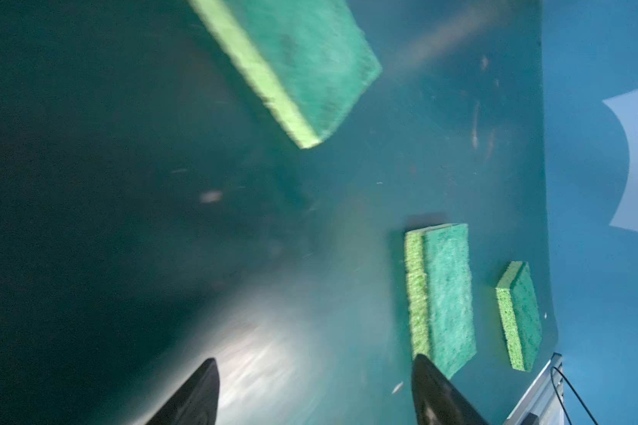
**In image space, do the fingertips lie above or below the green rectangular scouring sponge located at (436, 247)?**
below

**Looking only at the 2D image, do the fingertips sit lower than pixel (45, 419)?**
no

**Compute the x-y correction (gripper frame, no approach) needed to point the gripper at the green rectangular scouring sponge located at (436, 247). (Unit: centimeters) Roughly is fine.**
10 cm right; 2 cm down

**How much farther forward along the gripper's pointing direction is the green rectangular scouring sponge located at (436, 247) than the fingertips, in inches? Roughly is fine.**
4 in

